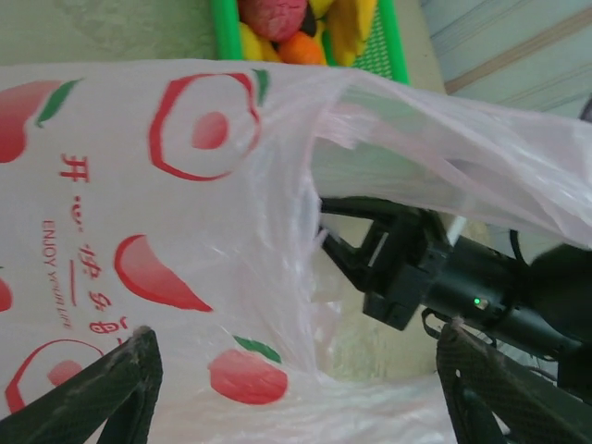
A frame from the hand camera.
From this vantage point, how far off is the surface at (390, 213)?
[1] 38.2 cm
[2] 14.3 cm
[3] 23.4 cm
[3]
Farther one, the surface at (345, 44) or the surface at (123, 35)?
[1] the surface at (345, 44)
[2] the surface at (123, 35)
[1]
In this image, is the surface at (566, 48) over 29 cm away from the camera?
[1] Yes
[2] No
[1]
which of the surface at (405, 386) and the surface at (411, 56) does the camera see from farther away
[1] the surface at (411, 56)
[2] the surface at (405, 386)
[1]
